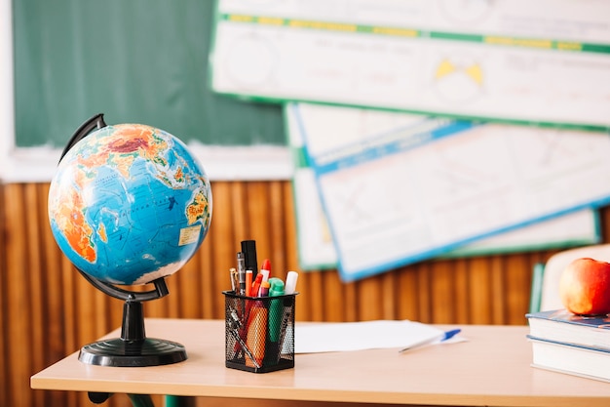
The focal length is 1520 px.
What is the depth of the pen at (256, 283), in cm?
209.3
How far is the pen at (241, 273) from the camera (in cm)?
209.9
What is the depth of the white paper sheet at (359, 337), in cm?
228.4
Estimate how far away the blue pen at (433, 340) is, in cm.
225.9
